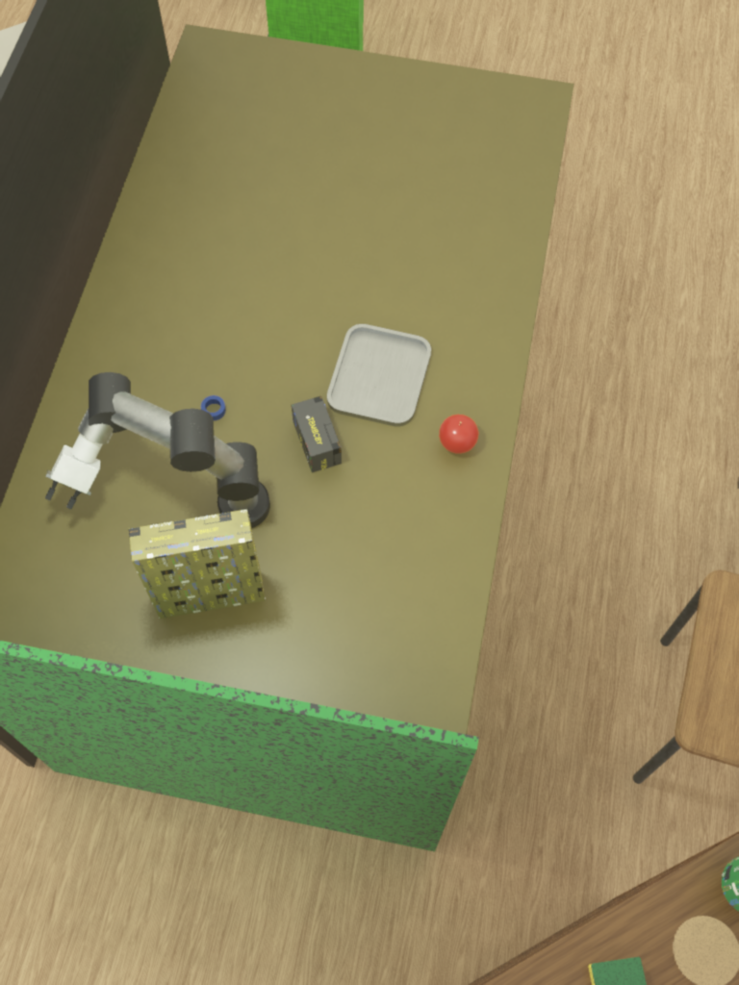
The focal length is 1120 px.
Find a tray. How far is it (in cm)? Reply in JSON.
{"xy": [379, 375], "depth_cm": 229.5}
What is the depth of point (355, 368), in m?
2.302
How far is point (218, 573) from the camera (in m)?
1.925
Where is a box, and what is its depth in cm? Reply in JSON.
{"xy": [198, 564], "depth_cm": 187.3}
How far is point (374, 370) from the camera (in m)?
2.300
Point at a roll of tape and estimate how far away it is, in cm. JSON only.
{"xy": [217, 401], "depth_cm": 225.3}
